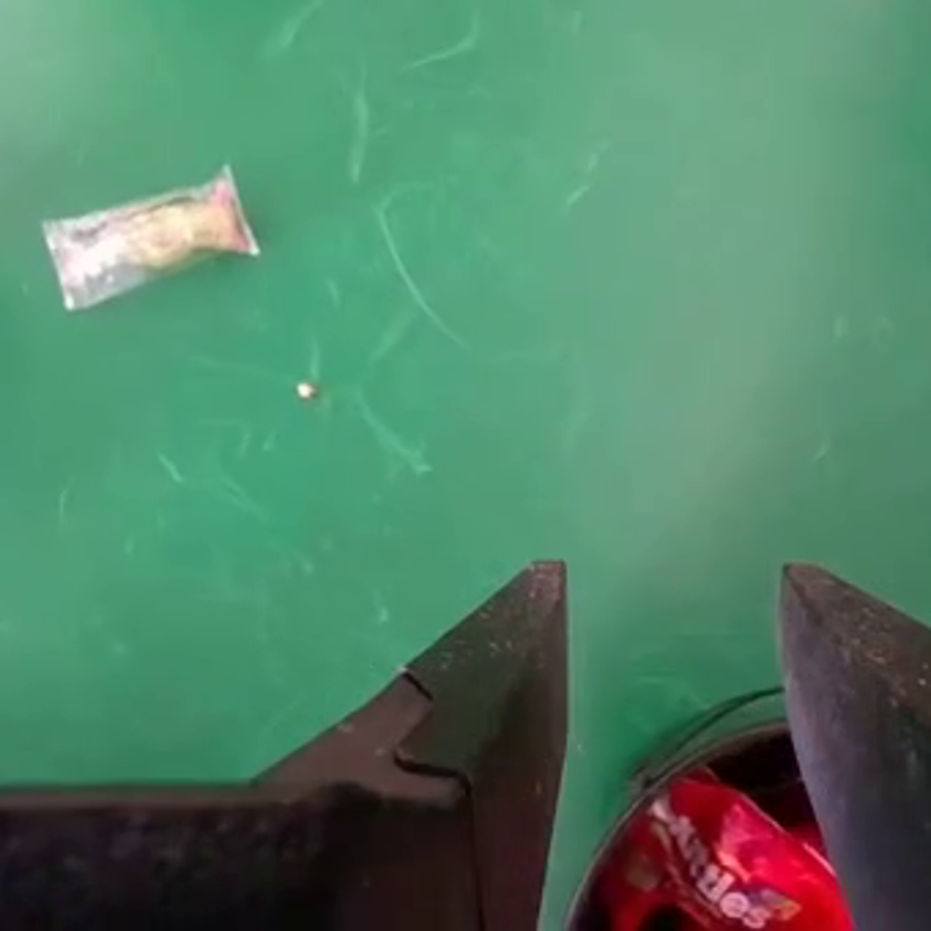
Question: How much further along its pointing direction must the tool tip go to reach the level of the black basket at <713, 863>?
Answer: Around 12.9 centimetres

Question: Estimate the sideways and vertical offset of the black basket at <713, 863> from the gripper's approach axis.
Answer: 2.7 centimetres to the right, then 17.1 centimetres down

